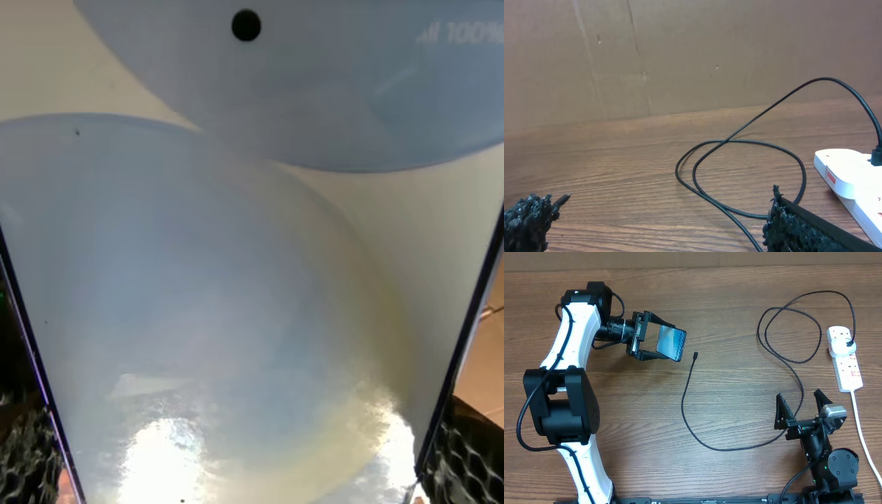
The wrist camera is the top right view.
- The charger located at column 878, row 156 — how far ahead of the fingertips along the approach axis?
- 5.8 inches.
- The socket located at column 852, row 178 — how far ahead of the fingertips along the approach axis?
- 5.5 inches.
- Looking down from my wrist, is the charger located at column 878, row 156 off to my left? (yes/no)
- No.
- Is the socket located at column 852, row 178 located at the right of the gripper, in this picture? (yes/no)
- Yes.
